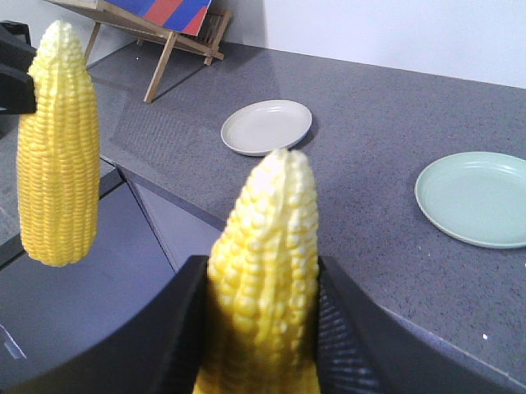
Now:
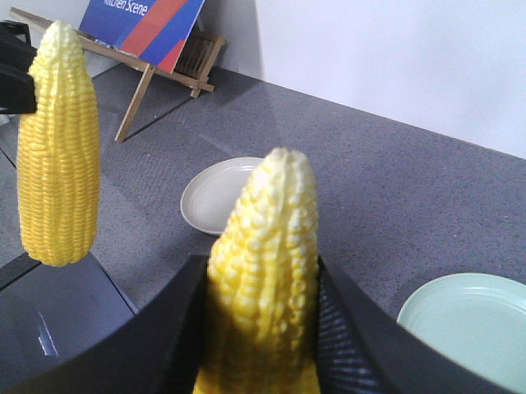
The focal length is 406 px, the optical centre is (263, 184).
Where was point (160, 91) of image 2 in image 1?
[177, 62]
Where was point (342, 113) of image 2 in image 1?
[342, 66]
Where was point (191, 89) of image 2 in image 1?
[205, 57]
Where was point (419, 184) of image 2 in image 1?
[413, 105]
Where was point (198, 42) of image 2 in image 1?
[206, 17]
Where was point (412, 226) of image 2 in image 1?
[412, 132]
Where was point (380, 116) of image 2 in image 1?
[374, 65]
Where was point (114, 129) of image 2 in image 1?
[141, 91]
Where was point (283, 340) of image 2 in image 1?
on the gripper
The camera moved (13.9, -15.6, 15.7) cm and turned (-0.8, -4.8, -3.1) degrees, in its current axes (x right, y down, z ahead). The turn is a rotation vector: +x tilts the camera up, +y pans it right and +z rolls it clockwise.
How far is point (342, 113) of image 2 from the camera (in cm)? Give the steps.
In image 1: (342, 66)
Lens distortion: small
Corrected for the turn = (342, 66) rotated by (0.8, 4.8, 3.1) degrees = (385, 63)
Shift in y = 63 − 113 = -50 px
Pixels from centre = 63 − 184 = -121 px
Depth = (focal length × move down − pixels from centre × move ahead) ÷ shift = (406 × (-15.6) − (-121) × 15.7) ÷ (-50) = (-6333.6 − (-1899.7)) ÷ (-50) = -4433.9 ÷ (-50) = 88.7 cm
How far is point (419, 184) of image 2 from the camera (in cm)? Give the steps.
In image 1: (413, 105)
Lens distortion: small
Corrected for the turn = (413, 105) rotated by (0.8, 4.8, 3.1) degrees = (458, 106)
Shift in y = 106 − 184 = -78 px
Pixels from centre = 106 − 184 = -78 px
Depth = (focal length × move down − pixels from centre × move ahead) ÷ shift = (406 × (-15.6) − (-78) × 15.7) ÷ (-78) = (-6333.6 − (-1224.6)) ÷ (-78) = -5109 ÷ (-78) = 65.5 cm
